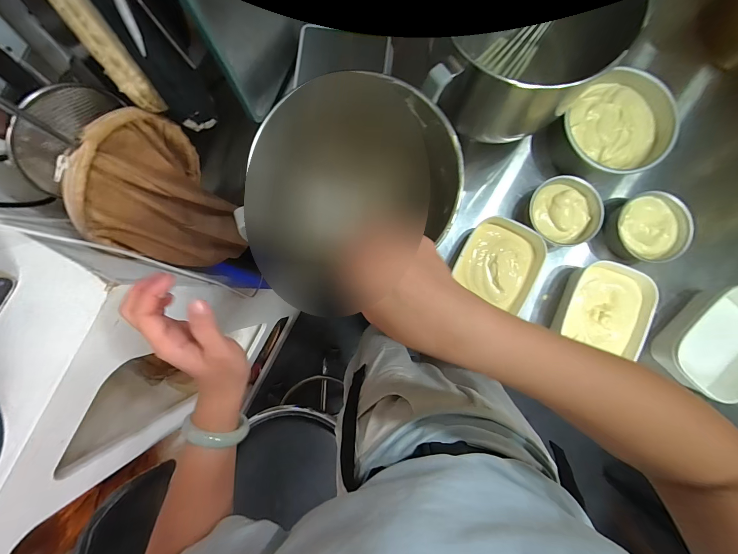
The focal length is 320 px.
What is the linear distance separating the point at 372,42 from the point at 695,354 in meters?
0.821

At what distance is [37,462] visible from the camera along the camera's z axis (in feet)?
1.141

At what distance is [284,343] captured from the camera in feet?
4.268

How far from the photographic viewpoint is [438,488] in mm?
260

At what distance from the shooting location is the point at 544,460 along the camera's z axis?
0.382 meters

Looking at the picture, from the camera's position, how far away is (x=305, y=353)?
4.383 feet

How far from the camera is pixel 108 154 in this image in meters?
0.362

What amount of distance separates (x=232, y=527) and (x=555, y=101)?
1.926 feet

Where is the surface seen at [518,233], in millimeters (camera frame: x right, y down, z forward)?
(240, -70, 509)

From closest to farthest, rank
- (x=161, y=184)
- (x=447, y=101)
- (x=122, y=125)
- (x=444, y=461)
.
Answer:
(x=444, y=461), (x=122, y=125), (x=161, y=184), (x=447, y=101)

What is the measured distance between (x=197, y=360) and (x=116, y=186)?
0.849 feet

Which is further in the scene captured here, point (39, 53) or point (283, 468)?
point (283, 468)

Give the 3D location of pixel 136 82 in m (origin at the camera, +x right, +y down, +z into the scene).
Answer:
(-0.251, -0.210, 0.344)

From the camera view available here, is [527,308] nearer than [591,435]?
No

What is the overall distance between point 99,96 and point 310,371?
3.761 ft

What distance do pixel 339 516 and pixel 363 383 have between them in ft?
0.908

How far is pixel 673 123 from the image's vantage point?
1.621ft

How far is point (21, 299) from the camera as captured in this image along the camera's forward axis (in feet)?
1.083

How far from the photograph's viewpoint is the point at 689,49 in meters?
0.642

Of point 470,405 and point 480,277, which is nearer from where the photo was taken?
point 470,405

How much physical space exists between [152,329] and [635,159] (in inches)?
27.08

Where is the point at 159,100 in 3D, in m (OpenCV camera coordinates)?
(-0.241, -0.203, 0.365)

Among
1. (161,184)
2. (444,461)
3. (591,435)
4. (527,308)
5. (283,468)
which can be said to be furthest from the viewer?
(283,468)
